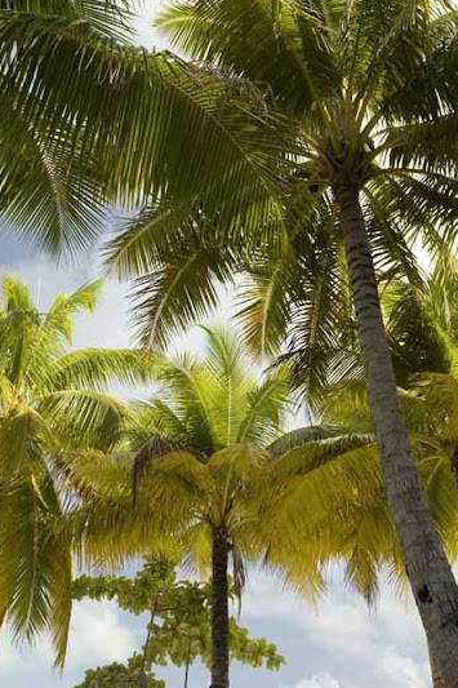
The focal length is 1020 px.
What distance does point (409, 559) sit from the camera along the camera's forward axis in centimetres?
739

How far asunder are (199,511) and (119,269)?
543 cm

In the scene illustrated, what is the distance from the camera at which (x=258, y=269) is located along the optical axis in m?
10.6

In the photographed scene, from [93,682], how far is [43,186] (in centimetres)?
1109

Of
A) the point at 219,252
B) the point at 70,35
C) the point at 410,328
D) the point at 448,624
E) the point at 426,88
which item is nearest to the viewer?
the point at 70,35

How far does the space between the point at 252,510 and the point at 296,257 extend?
191 inches

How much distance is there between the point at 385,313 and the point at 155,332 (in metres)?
3.49

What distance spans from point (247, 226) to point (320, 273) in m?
1.69

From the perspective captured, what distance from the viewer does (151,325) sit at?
1034 cm

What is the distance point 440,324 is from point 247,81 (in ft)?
18.9

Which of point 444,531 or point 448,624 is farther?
point 444,531

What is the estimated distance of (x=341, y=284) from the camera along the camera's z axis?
10.6 meters

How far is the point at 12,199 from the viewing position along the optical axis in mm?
7240

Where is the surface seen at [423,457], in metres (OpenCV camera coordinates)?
(2.46, 1.40, 13.22)

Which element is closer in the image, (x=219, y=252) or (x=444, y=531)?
(x=219, y=252)

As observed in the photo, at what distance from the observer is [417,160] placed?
29.7 feet

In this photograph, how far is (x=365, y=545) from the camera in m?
14.2

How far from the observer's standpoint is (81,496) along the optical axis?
13864 millimetres

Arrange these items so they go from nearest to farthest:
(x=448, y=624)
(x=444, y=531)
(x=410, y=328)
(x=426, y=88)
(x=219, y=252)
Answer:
(x=448, y=624), (x=426, y=88), (x=219, y=252), (x=410, y=328), (x=444, y=531)

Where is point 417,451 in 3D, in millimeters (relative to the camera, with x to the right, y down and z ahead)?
(2360, 1314, 13115)

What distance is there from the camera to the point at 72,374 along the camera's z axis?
15.4 metres

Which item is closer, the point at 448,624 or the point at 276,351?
the point at 448,624

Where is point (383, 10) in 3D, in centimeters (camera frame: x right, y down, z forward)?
(143, -306, 910)
